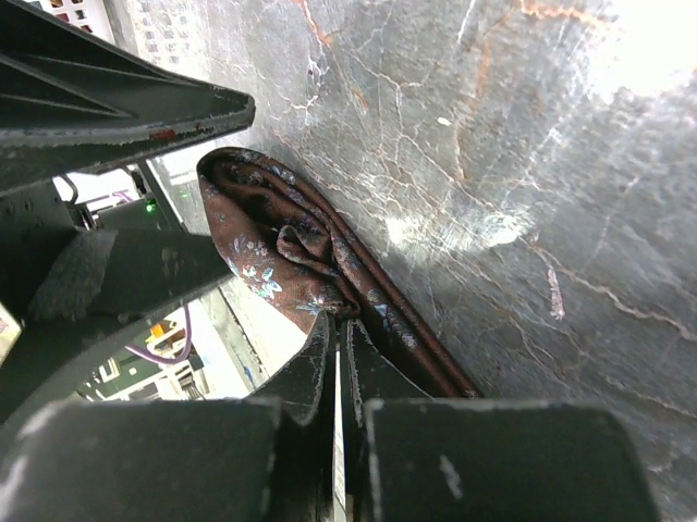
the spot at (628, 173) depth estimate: 6.1 centimetres
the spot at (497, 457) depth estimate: 3.2 centimetres
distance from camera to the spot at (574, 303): 7.8 centimetres
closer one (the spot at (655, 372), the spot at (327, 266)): The spot at (655, 372)
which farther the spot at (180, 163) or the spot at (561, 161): The spot at (180, 163)
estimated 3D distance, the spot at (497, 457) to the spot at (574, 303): 5.6 centimetres
